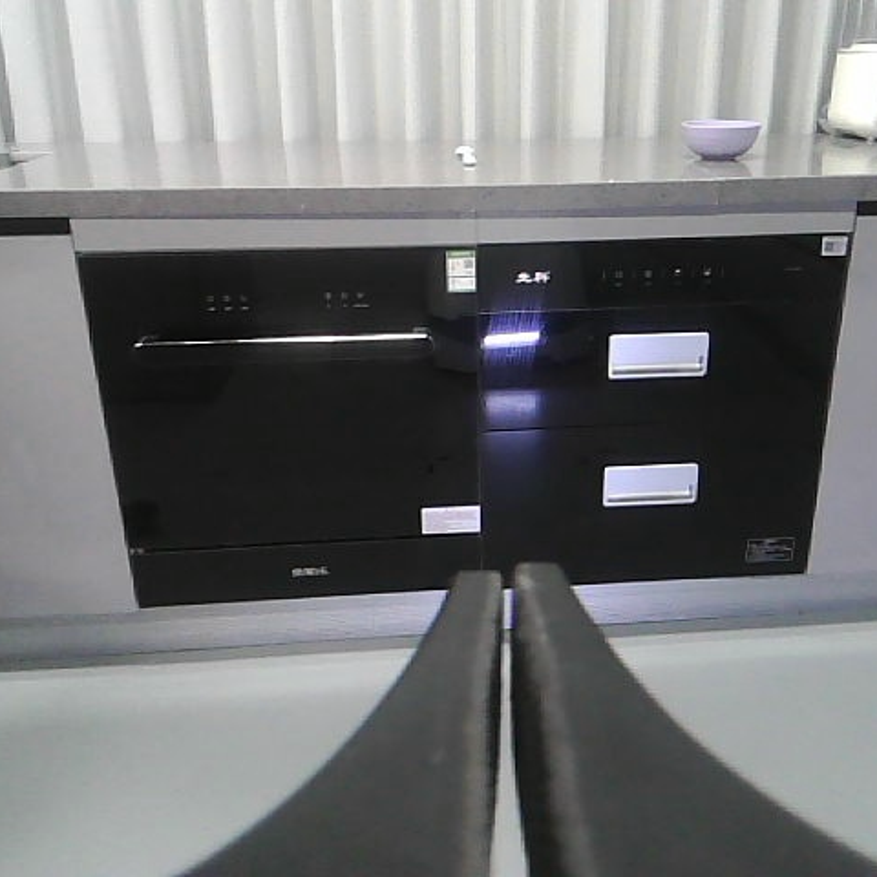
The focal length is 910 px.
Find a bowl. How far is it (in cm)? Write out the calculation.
Pixel: (713, 137)
Edge pixels: (686, 139), (755, 139)
Size in pixels = 755 - 686 = 69 px
Physical size ≈ 11.4 cm
Depth = focal length · physical size / size in pixels = 910 · 11.4 / 69 = 150.3 cm
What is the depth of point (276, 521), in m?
1.523
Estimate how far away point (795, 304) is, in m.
1.461
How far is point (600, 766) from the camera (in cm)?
7.4
